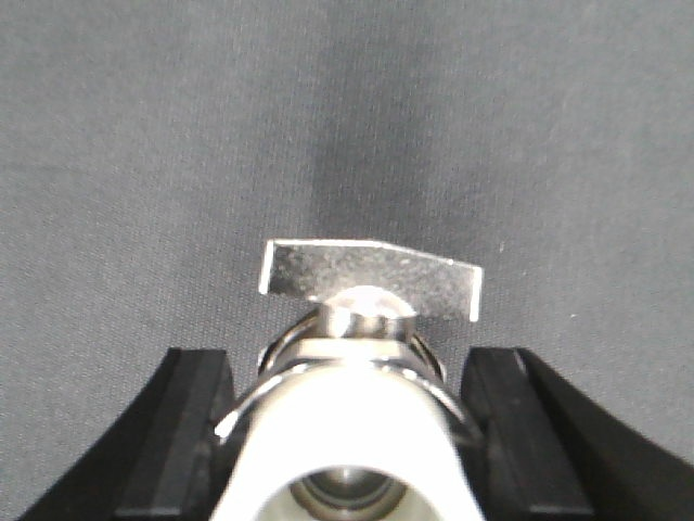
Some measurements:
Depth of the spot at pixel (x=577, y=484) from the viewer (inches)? Maybe 3.0 inches.
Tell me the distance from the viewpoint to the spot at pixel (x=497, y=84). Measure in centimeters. Roughly 27.4 centimeters from the viewpoint.
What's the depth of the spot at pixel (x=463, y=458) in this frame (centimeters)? I'd say 9.2 centimeters.
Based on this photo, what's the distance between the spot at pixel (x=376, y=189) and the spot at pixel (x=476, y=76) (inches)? roughly 3.0 inches
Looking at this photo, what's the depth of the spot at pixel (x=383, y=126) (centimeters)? The depth is 27.1 centimeters.
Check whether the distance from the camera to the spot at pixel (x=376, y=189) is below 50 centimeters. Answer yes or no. Yes.
